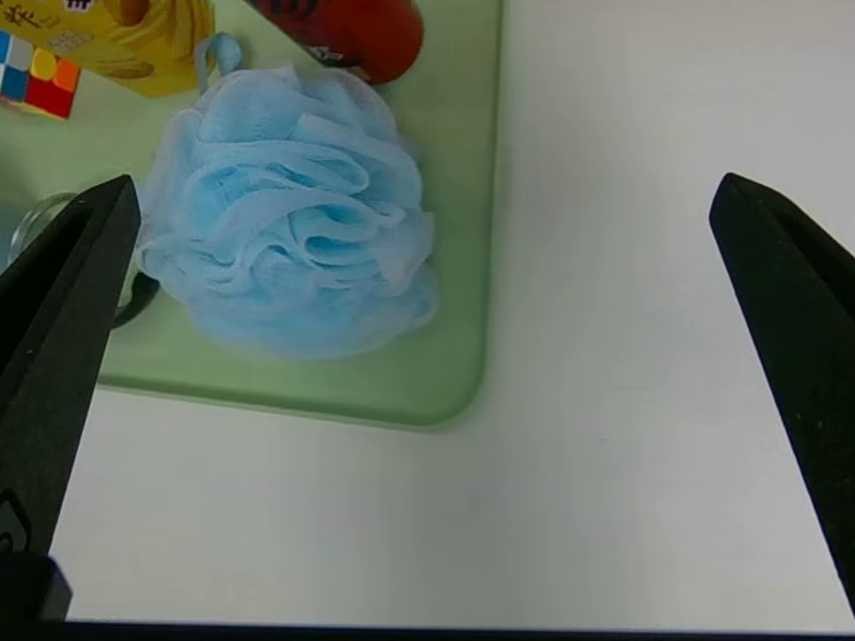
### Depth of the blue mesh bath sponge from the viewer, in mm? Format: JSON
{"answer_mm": 294}

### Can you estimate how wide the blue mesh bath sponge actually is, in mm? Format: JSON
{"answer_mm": 124}

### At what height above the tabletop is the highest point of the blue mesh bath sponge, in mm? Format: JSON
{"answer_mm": 115}

